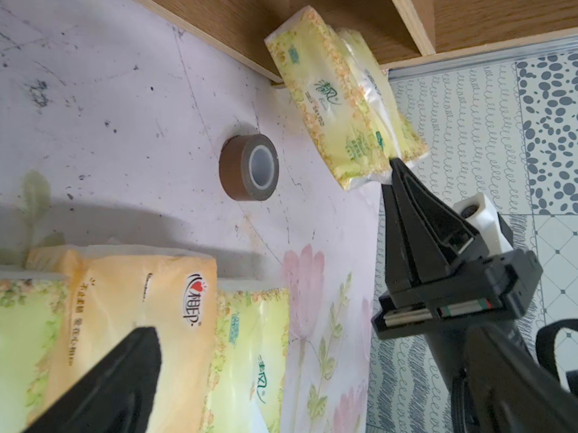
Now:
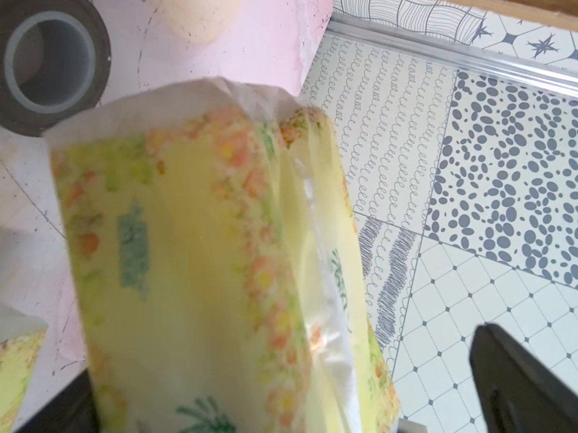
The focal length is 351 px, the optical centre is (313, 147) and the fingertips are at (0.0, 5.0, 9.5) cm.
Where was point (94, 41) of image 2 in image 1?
[271, 153]
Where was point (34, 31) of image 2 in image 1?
[254, 154]
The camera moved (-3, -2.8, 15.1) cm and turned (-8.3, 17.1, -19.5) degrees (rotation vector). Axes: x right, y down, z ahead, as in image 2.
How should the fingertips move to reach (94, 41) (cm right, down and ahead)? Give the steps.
Same point in image 1: (271, 153)
Lens distortion: small
Corrected for the turn = (271, 153) rotated by (8.3, -17.1, 19.5) degrees = (168, 66)
Parallax in x = 168 - 94 = 74 px
Pixels from centre = 168 - 313 = -145 px
Depth = (focal length * move right - pixels from centre * move ahead) / parallax = (351 * (-3) - (-145) * 15.1) / 74 = (-1053 - (-2189.5)) / 74 = 1136.5 / 74 = 15.4 cm
Right of the camera ~ -9.6 cm
Down from the camera ~ -4.3 cm
From the fingertips = (right, down, depth) - fingertips = (-9.6, -4.3, 15.4) - (0.0, 5.0, 9.5) = (-9.6, -9.3, 5.9) cm
Between the fingers? no
